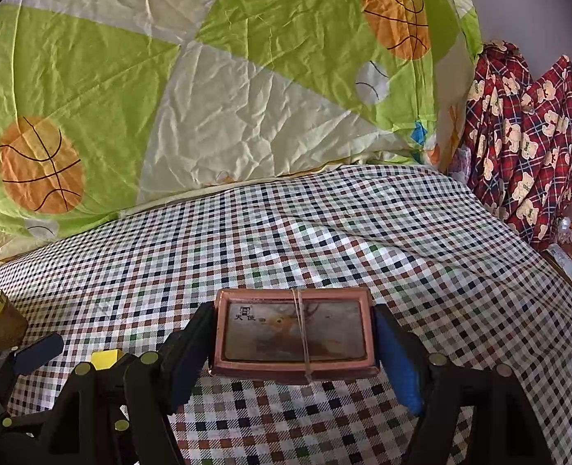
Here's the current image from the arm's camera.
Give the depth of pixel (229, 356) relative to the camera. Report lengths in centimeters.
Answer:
I'd estimate 9 centimeters.
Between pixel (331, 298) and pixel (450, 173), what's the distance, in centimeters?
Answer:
Looks like 53 centimeters.
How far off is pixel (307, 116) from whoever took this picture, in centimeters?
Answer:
It's about 31 centimeters away.
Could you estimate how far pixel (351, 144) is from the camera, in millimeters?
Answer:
Somewhere near 348 millimeters.
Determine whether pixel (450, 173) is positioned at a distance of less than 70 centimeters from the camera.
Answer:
yes
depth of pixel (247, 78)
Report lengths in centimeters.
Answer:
Roughly 26 centimeters from the viewpoint.
